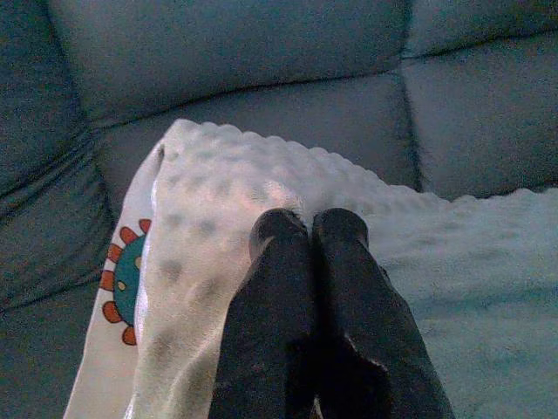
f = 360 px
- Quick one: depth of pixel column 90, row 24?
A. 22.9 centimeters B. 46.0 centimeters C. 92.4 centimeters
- B
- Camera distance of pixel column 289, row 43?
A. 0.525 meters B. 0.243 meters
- A
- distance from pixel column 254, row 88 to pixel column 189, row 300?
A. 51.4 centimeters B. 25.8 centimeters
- A
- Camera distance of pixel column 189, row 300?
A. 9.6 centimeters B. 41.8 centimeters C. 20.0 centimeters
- A
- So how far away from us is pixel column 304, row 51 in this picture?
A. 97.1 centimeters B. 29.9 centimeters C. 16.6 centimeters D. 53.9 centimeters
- D
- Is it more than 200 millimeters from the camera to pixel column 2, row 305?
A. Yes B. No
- A
